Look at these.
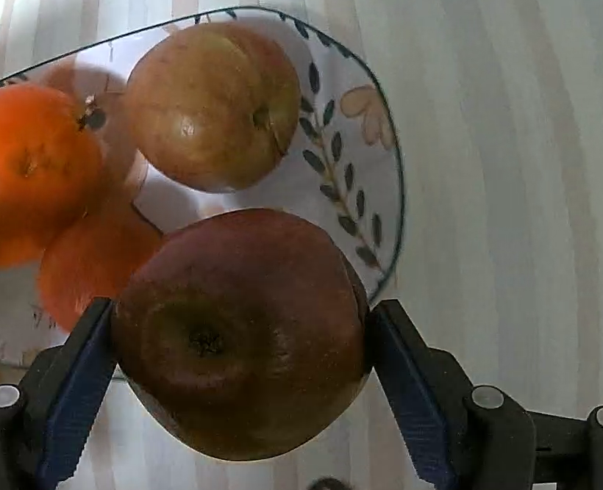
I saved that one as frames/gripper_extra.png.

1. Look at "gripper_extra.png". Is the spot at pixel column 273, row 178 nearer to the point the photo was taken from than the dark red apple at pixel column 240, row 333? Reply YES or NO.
NO
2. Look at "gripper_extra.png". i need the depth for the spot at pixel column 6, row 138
144 millimetres
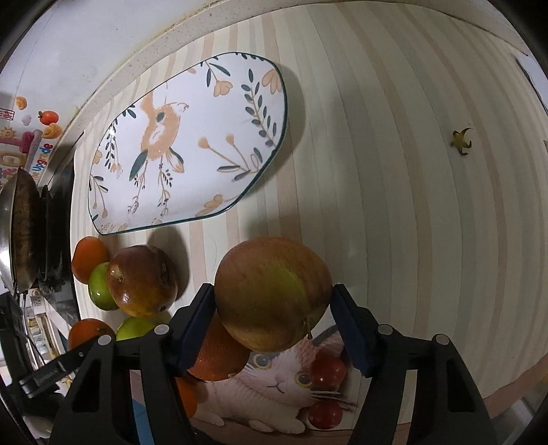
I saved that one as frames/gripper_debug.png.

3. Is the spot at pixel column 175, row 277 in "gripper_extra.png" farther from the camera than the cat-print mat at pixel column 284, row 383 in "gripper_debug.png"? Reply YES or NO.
NO
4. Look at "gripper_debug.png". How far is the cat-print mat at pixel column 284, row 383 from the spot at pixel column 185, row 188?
189 millimetres
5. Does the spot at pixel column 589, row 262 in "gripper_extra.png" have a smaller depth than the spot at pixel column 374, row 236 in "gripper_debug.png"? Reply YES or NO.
NO
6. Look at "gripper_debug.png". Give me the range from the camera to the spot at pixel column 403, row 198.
124 millimetres
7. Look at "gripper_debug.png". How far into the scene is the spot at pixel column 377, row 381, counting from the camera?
45 millimetres
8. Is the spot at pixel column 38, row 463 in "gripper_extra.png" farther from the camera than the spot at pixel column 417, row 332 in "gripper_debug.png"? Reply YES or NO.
NO
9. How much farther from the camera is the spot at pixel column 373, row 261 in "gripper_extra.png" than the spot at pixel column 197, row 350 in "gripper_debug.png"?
90 millimetres
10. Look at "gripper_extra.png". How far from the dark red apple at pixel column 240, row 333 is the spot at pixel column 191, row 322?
10 millimetres
